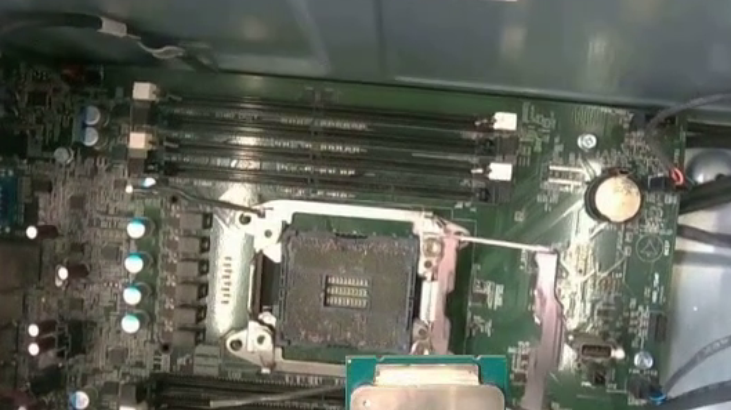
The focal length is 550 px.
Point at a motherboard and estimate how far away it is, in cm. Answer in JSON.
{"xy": [239, 235], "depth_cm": 24.3}
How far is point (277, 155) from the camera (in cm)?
24.0
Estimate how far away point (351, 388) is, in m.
0.15
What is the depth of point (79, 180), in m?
0.24
